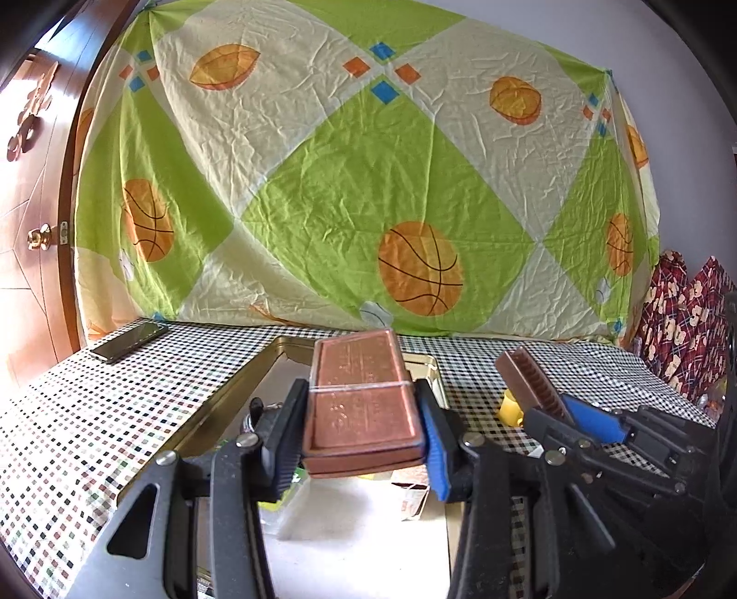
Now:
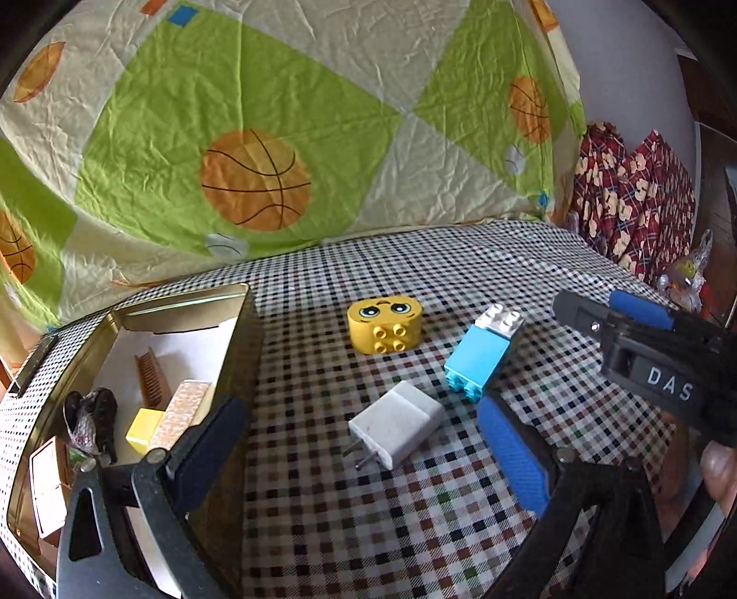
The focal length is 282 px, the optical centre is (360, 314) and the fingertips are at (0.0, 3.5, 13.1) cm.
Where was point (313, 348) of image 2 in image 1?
[472, 416]
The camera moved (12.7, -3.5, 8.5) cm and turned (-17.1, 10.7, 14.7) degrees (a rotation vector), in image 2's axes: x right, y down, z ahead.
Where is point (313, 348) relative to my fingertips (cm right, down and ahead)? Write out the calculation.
Match in image 1: (472, 416)
Lens distortion: too large to triangulate
Depth ≈ 24.9 cm
Right of the camera = (x - centre x) × depth / focal length = (313 - 360) × 24.9 / 282 = -4.1 cm
Down from the camera = (y - centre y) × depth / focal length = (348 - 314) × 24.9 / 282 = 3.0 cm
From the fingertips = (right, down, depth) - fingertips = (-4.1, 3.0, 24.9) - (0.0, 3.5, 13.1) = (-4.1, -0.5, 11.8) cm
Would the fingertips close on that exact spot? no
